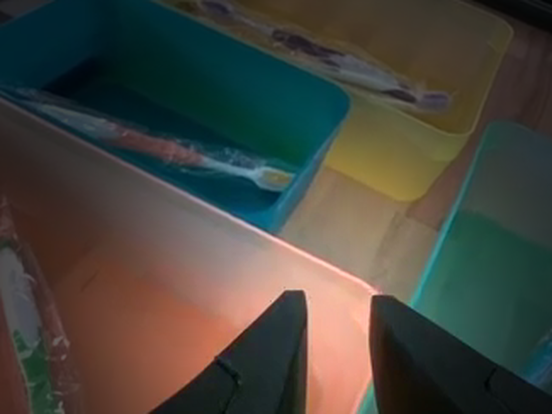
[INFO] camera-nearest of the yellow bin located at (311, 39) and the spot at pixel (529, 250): The spot at pixel (529, 250)
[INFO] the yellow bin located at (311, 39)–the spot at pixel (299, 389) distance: 41.9 cm
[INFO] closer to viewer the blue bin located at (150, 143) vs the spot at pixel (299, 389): The spot at pixel (299, 389)
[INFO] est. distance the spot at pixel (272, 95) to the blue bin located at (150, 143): 8.3 cm
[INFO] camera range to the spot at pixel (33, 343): 25.1 cm
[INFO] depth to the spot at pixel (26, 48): 33.3 cm
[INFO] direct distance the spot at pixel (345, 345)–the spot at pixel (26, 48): 25.3 cm
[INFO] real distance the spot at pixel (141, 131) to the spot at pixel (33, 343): 14.1 cm
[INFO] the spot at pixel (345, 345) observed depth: 25.3 cm
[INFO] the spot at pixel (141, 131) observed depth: 33.7 cm
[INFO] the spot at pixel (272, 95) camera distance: 35.5 cm
